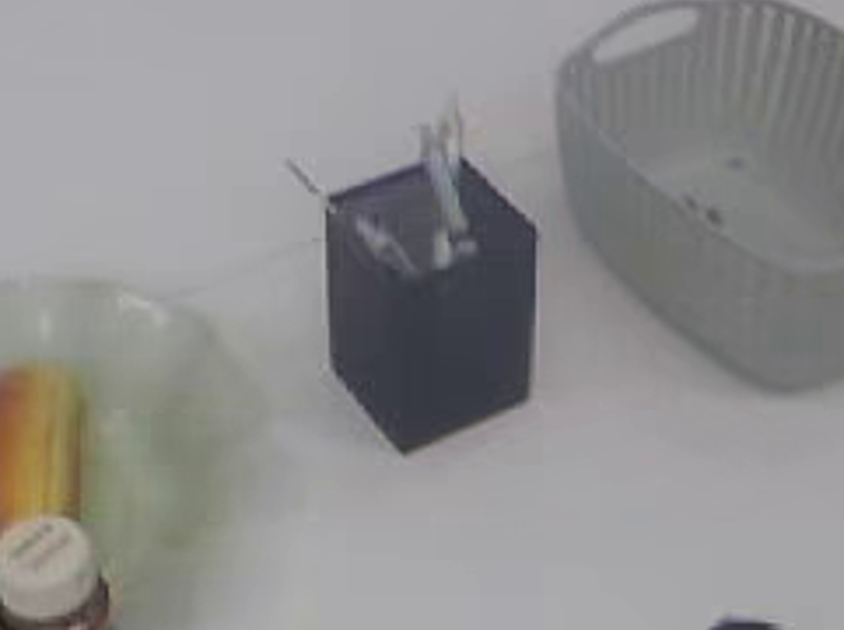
Prompt: Measured lengthwise in real life, which is shorter, the basket at (796, 204) or the black pen holder at (432, 337)? Answer in JSON.
Response: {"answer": "black pen holder"}

Prompt: Assuming the camera doesn't move, which way should the basket at (796, 204) be pushed sideways so it sits in the horizontal centre of the image? Answer in JSON.
Response: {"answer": "left"}

Prompt: Taking the black pen holder at (432, 337) as reference, does the basket at (796, 204) lie to the right or left of it in the picture? Answer in JSON.
Response: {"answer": "right"}

Prompt: The direction from the basket at (796, 204) to the black pen holder at (432, 337) in the image: down or up? Answer in JSON.
Response: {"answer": "down"}

